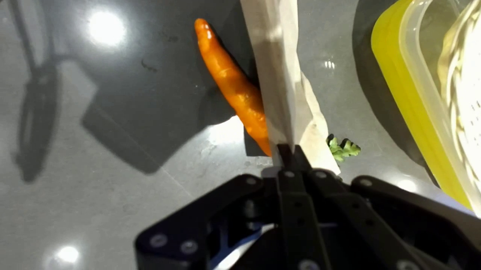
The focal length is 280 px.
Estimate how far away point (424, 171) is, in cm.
31.0
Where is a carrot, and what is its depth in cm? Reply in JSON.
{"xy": [241, 93], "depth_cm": 23.1}
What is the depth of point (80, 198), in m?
0.267
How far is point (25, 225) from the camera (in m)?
0.267
